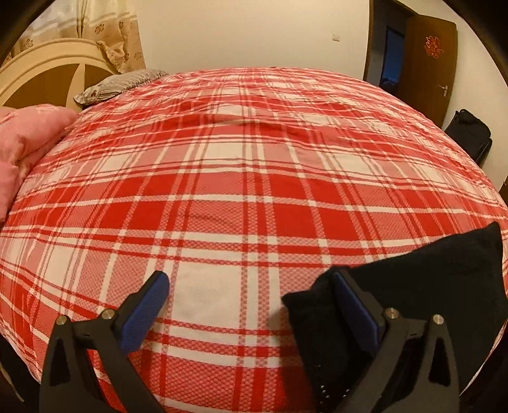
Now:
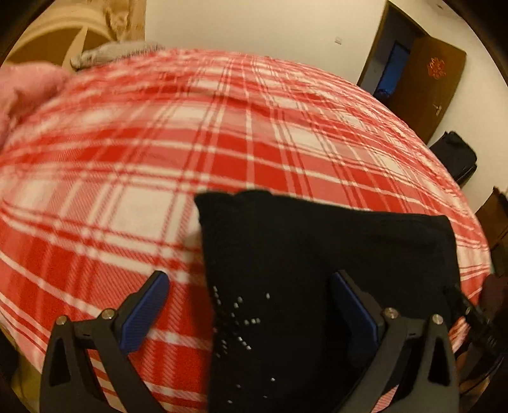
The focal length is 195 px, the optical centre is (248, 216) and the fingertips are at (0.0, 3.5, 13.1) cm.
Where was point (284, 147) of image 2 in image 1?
[338, 180]
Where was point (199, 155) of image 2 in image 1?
[255, 210]
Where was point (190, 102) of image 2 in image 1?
[220, 136]
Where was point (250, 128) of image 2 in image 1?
[298, 161]
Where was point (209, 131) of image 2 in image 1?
[256, 173]
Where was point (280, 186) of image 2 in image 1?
[350, 235]
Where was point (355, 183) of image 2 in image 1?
[410, 208]
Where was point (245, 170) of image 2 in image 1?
[312, 223]
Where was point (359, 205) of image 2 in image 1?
[419, 234]
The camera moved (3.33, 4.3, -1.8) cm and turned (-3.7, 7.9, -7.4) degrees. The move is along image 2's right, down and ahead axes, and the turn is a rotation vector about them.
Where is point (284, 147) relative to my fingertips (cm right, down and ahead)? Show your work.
Same point in image 1: (338, 180)
Lens distortion: too large to triangulate
Depth ≈ 22.3 cm
Right of the camera ≈ 4.4 cm
Down from the camera ≈ -8.4 cm
Offset = (right, down, depth) − fingertips = (4.4, -8.4, 22.3) − (0.0, 3.5, 13.1) = (4.4, -11.9, 9.2) cm
Between the fingers? no
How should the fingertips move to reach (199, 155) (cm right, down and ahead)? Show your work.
Same point in image 1: (255, 210)
Lens distortion: too large to triangulate
Depth ≈ 17.9 cm
Right of the camera ≈ -4.8 cm
Down from the camera ≈ -6.0 cm
Offset = (right, down, depth) − fingertips = (-4.8, -6.0, 17.9) − (0.0, 3.5, 13.1) = (-4.8, -9.5, 4.8) cm
Between the fingers? no
